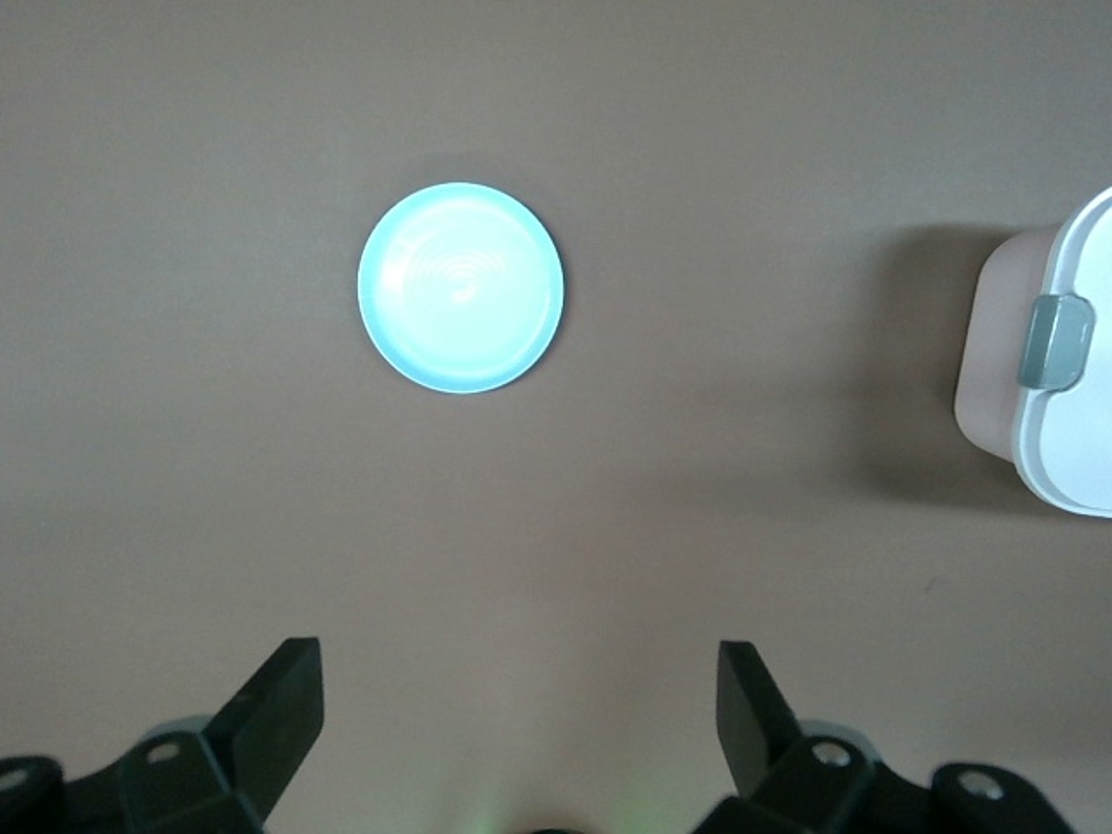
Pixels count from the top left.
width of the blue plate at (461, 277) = 0.18 metres
